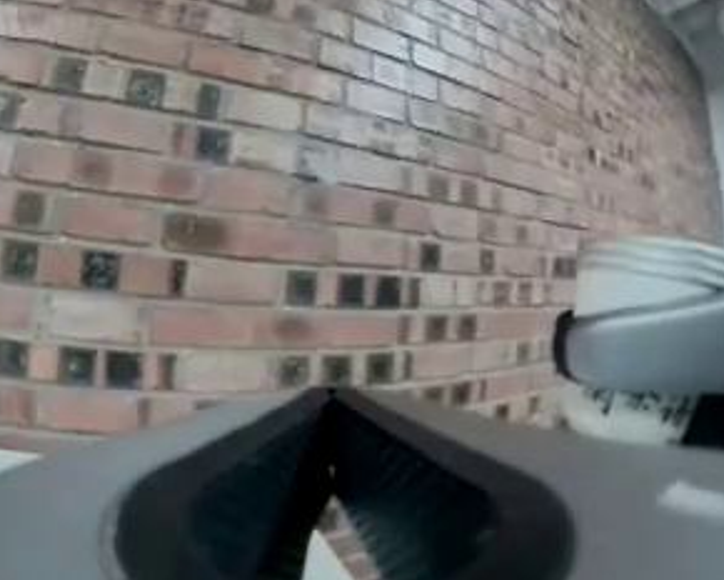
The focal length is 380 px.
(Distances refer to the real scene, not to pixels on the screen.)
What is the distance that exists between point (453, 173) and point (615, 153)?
675mm

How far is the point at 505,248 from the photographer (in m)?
0.697

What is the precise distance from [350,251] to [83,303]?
1.155 ft

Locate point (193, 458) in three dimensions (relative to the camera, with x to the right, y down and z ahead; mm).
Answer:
(-33, 35, 71)

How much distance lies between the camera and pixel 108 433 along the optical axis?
39.2 cm

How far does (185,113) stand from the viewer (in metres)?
0.397

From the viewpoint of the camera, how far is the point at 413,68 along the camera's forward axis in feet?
1.853

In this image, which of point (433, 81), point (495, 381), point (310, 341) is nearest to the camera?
point (310, 341)

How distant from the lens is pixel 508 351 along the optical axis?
720 millimetres

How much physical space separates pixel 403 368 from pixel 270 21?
1.836ft

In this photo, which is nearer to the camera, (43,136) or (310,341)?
(43,136)

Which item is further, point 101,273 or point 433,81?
point 433,81

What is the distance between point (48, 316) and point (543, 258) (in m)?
0.843

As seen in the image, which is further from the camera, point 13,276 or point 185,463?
point 13,276

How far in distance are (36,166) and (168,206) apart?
16.7 cm

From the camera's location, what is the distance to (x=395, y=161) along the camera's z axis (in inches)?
21.96

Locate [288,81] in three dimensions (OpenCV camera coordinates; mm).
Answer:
(-98, -287, 458)

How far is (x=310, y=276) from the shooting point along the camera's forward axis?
19.85 inches

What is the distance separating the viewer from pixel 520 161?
712mm

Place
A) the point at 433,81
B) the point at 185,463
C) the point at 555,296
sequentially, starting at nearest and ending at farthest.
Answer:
the point at 185,463 → the point at 433,81 → the point at 555,296

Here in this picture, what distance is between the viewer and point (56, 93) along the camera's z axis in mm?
312

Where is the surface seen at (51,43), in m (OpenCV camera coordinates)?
(-0.376, -0.284, 0.296)

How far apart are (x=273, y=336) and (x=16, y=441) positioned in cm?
34.7
